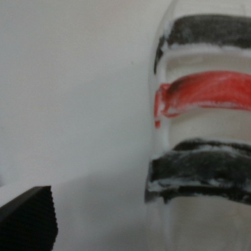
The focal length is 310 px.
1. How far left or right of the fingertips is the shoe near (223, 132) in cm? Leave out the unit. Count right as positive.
1.3
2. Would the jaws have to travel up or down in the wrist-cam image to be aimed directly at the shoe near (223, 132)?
up
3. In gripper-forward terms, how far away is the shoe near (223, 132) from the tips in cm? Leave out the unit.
0.9
